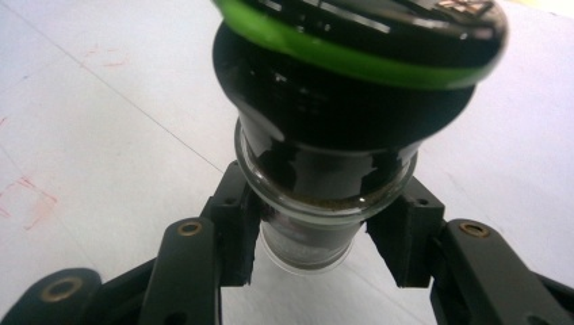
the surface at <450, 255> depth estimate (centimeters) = 6.3
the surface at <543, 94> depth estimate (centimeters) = 21.3
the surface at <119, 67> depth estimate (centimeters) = 27.3
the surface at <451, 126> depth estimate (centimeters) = 20.5
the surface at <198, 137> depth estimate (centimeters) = 22.0
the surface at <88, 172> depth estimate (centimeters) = 21.1
